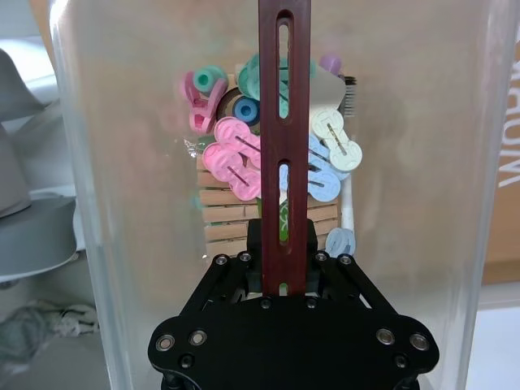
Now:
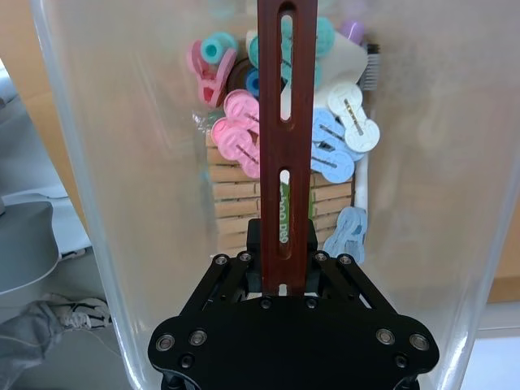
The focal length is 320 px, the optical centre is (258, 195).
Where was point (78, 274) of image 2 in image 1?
[69, 280]
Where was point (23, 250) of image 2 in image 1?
[52, 237]
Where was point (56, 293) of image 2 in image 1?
[44, 300]
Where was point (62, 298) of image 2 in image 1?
[49, 305]
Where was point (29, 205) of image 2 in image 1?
[54, 199]
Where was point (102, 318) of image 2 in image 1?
[92, 324]
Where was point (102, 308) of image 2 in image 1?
[92, 314]
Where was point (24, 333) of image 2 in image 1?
[14, 337]
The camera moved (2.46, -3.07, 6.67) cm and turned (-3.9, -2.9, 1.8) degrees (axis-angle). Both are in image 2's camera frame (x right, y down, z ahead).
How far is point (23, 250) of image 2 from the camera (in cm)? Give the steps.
Match in image 1: (52, 237)
Lens distortion: small
Without the rotation = (52, 237) rotated by (3.9, 2.9, -1.8) degrees = (77, 220)
Disparity in x = 77 - 23 = 54 px
Pixels from centre = 77 - 258 = -181 px
Depth = (focal length * move right - pixels from centre * move ahead) / disparity = (320 * 2.46 - (-181) * 6.67) / 54 = (787.2 - (-1207.27)) / 54 = 1994.47 / 54 = 36.9 cm
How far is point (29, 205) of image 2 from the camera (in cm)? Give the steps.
Match in image 1: (54, 199)
Lens distortion: small
Without the rotation = (54, 199) rotated by (3.9, 2.9, -1.8) degrees = (76, 183)
Disparity in x = 76 - 29 = 47 px
Pixels from centre = 76 - 258 = -182 px
Depth = (focal length * move right - pixels from centre * move ahead) / disparity = (320 * 2.46 - (-182) * 6.67) / 47 = (787.2 - (-1213.94)) / 47 = 2001.14 / 47 = 42.6 cm
